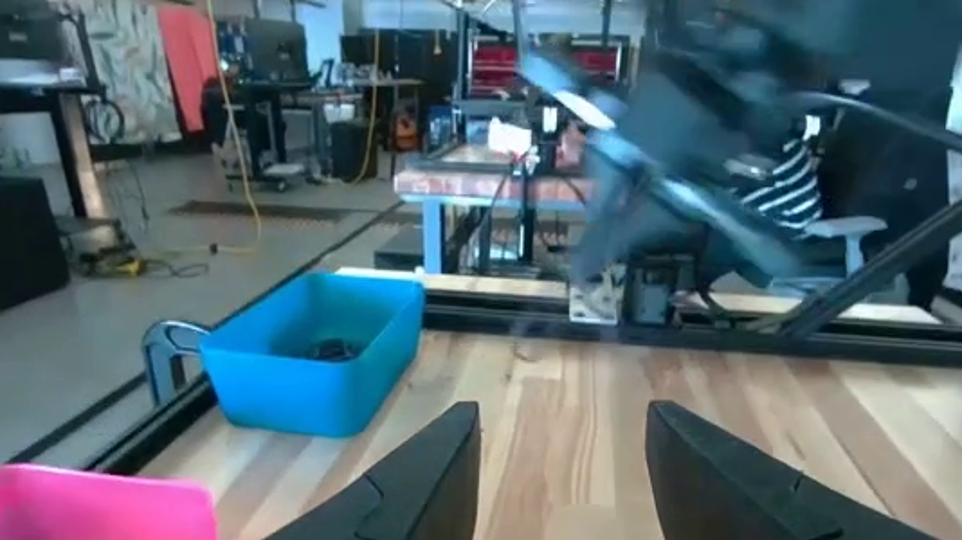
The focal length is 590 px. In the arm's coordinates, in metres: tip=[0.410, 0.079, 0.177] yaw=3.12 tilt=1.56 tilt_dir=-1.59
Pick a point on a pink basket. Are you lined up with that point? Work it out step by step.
Pink basket: pixel (15, 504)
Spot straight below the gripper: below the image
Error right in the image ≈ -0.258 m
Error up in the image ≈ 0.139 m
Image right, in the arm's axes = (cos(yaw), sin(yaw)) = (cos(3.12), sin(3.12)) = (-1.000, 0.022)
Image up, in the arm's axes = (-sin(yaw), cos(yaw)) = (-0.022, -1.000)
Move = error right × image right + error up × image up = -0.258 × (-1.000, 0.022) + 0.139 × (-0.022, -1.000) = (0.255, -0.145) m
Goal = tip + move = (0.410, 0.079) + (0.255, -0.145) = (0.665, -0.066) m
Distance to move = √(0.255² + (-0.145)²) = 0.293 m
Lined up (within 0.02 m)? 0.293 ≥ 0.02, so no
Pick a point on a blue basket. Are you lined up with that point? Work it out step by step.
Blue basket: pixel (287, 393)
Spot straight below the gripper: below the image
Error right in the image ≈ -0.175 m
Error up in the image ≈ 0.278 m
Image right, in the arm's axes = (cos(yaw), sin(yaw)) = (cos(3.12), sin(3.12)) = (-1.000, 0.022)
Image up, in the arm's axes = (-sin(yaw), cos(yaw)) = (-0.022, -1.000)
Move = error right × image right + error up × image up = -0.175 × (-1.000, 0.022) + 0.278 × (-0.022, -1.000) = (0.169, -0.282) m
Goal = tip + move = (0.410, 0.079) + (0.169, -0.282) = (0.579, -0.203) m
Distance to move = √(0.169² + (-0.282)²) = 0.329 m
Lined up (within 0.02 m)? 0.329 ≥ 0.02, so no
